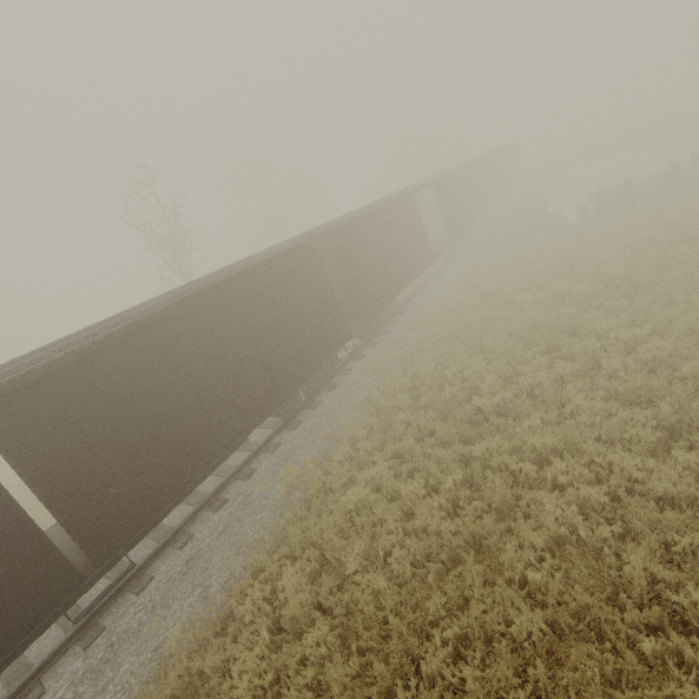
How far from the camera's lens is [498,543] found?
20.2 feet

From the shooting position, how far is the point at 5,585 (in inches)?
230

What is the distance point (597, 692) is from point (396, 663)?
7.47ft

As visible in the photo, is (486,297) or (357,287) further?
(486,297)

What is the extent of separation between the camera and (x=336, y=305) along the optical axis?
1287 cm

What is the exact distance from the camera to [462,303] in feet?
53.4

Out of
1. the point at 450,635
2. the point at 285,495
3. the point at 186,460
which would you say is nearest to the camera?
the point at 450,635

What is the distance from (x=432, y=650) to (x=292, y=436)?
264 inches

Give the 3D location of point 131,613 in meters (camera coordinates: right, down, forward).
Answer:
(-4.14, 5.02, 7.33)

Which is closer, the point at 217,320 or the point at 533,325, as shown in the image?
the point at 217,320

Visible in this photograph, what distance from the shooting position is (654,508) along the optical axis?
5.52 metres

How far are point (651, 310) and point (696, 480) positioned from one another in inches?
227

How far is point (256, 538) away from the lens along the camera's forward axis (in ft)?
26.7

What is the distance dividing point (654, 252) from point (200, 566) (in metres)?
16.8

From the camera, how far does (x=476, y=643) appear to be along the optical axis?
4.81 meters

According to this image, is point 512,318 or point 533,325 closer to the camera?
point 533,325

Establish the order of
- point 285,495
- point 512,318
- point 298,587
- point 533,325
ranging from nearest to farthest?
1. point 298,587
2. point 285,495
3. point 533,325
4. point 512,318

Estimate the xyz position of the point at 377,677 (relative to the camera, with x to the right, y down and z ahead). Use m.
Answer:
(0.36, 4.06, 4.75)

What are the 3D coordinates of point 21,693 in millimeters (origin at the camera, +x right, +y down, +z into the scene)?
(-5527, 5804, 6545)

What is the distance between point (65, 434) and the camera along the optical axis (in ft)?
21.7

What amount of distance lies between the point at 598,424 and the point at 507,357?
385 cm

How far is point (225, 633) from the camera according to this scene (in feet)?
22.2
